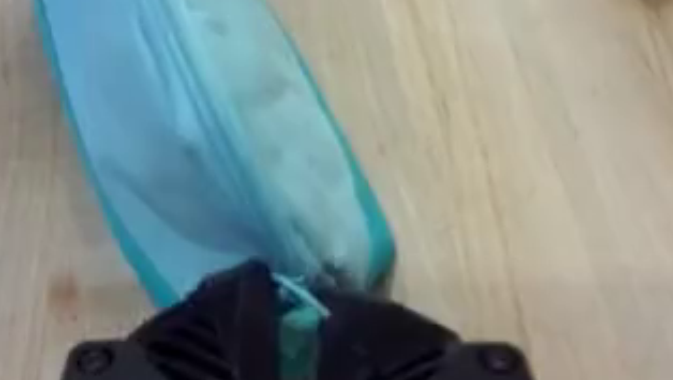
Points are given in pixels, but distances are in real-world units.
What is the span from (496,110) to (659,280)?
0.274 feet

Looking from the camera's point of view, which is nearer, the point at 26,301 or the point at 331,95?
the point at 26,301

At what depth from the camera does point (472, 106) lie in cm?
29.7

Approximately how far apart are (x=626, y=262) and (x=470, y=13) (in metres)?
0.122

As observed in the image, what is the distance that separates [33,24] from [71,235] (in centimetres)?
11.5

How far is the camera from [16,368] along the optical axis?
25.2 centimetres

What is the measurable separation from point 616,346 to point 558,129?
83mm

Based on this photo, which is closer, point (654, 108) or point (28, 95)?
point (654, 108)

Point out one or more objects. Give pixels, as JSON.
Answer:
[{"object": "bag", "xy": [198, 97]}]

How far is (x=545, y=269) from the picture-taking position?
0.256 metres

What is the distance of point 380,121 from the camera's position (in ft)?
0.971

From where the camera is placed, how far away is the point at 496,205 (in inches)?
10.69

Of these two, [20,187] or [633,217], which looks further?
[20,187]

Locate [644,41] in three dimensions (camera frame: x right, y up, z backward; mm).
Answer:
(116, 56, -307)

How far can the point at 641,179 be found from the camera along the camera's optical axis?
272 millimetres

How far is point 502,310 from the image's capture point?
249 mm

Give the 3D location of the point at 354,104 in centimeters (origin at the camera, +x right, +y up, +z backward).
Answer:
(0.7, 3.2, -30.2)

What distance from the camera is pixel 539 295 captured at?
252 millimetres
